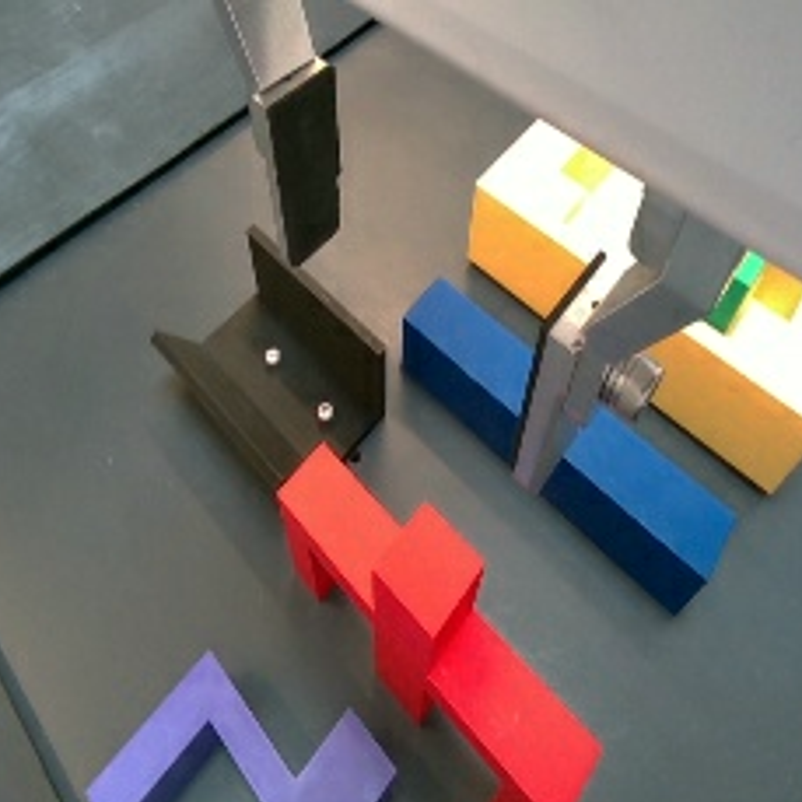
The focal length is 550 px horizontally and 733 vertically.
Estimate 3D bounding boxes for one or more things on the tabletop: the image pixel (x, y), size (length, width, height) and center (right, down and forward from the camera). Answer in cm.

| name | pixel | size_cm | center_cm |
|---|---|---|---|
| red block | [429, 579] | [3.3, 3.1, 10.0] | [0.9, 8.3, 23.6] |
| blue rectangular block | [670, 534] | [8.5, 4.1, 3.7] | [12.9, 5.2, 30.4] |
| blue rectangular block | [453, 348] | [8.5, 4.0, 3.7] | [4.4, -0.6, 34.7] |

